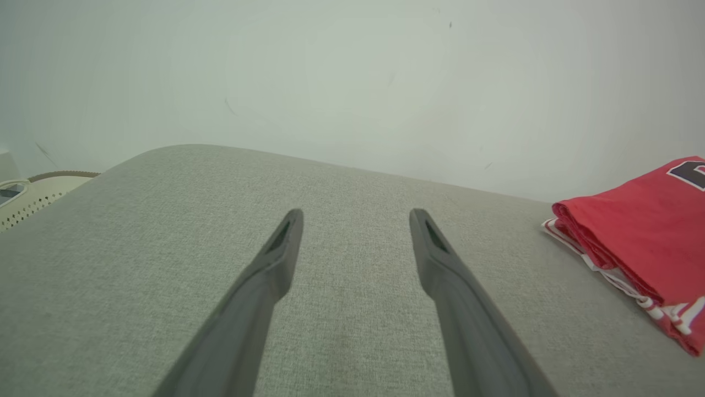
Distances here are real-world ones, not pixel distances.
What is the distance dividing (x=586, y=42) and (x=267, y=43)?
0.577 m

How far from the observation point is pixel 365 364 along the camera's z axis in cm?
15.9

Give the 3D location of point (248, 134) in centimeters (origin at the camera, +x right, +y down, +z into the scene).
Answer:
(-20.5, -11.5, 54.1)

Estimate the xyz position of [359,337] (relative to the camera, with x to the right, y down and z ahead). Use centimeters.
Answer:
(0.6, 9.3, 17.1)

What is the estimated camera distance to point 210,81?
495 mm

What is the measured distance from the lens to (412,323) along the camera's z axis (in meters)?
0.184

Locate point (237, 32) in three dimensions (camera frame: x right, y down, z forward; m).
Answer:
(-0.197, -0.278, 0.459)

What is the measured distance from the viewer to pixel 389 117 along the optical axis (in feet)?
1.723

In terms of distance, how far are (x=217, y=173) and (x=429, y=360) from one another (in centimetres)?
29.0

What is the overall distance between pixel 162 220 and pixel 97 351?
0.116 m

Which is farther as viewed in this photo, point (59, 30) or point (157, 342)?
point (59, 30)

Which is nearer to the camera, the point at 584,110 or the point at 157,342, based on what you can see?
the point at 157,342

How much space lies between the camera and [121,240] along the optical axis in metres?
0.211

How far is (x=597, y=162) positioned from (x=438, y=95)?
1.311ft

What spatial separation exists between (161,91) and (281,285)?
22.92 inches

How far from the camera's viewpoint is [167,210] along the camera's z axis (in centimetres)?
24.8

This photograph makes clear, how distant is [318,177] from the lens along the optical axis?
34.6cm

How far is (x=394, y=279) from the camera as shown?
0.215m

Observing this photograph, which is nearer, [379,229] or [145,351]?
[145,351]

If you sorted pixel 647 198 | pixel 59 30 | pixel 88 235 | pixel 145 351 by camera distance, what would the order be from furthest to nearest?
1. pixel 59 30
2. pixel 647 198
3. pixel 88 235
4. pixel 145 351

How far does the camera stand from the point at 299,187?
315 millimetres

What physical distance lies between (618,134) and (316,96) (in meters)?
0.635

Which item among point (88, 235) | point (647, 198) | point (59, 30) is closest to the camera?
point (88, 235)
